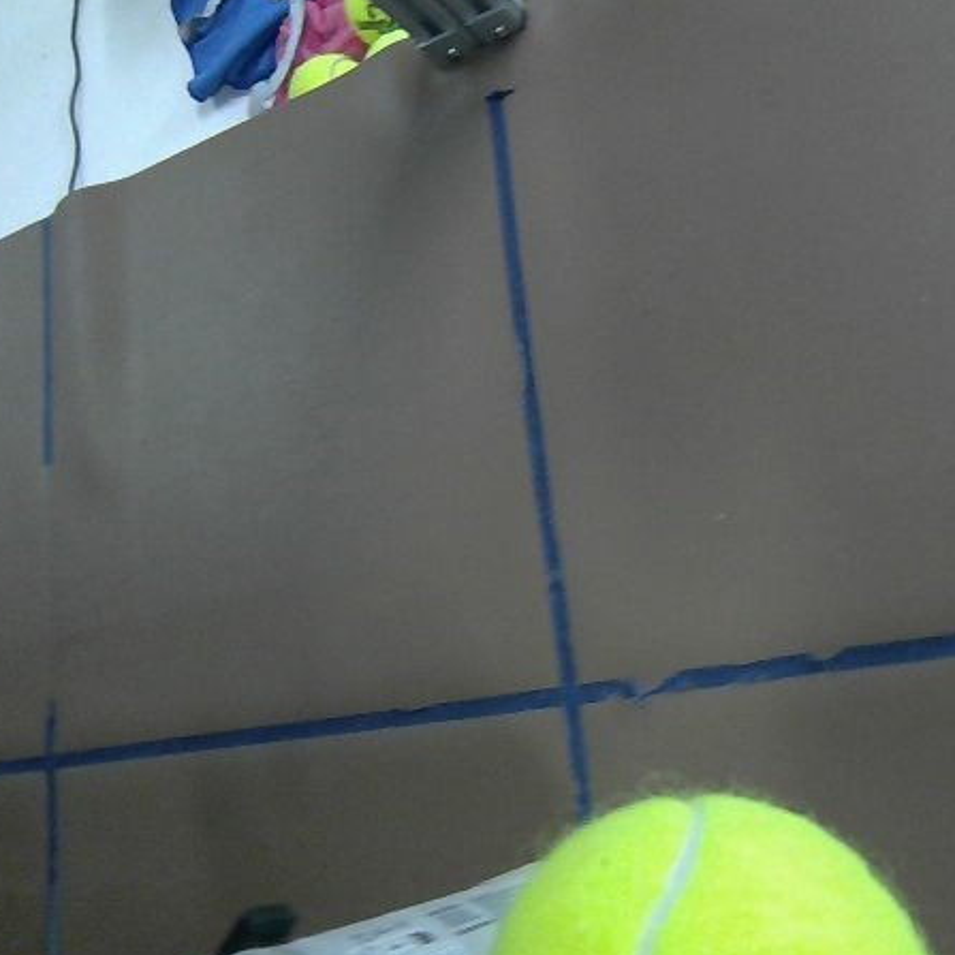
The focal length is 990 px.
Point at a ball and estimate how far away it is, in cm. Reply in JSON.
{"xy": [706, 896], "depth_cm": 12.6}
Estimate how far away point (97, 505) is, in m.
0.674
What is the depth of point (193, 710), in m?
0.606
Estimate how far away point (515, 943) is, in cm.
13.7
